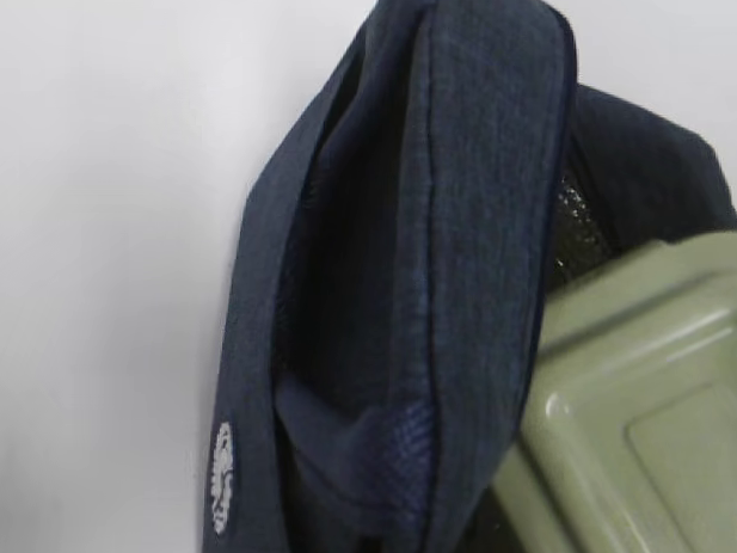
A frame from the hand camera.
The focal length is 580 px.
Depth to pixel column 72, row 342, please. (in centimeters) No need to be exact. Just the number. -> 32
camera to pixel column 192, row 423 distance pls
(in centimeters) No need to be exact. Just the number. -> 31
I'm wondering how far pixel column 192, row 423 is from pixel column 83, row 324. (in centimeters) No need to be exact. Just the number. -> 8
